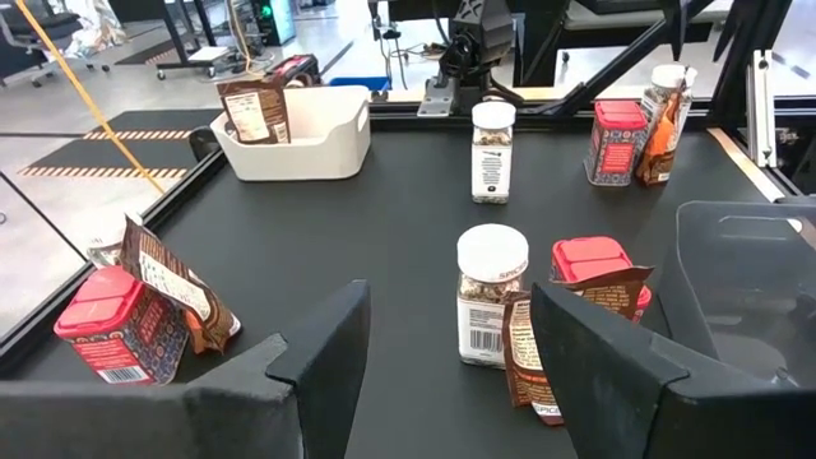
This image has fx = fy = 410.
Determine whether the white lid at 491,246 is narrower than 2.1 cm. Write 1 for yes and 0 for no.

0

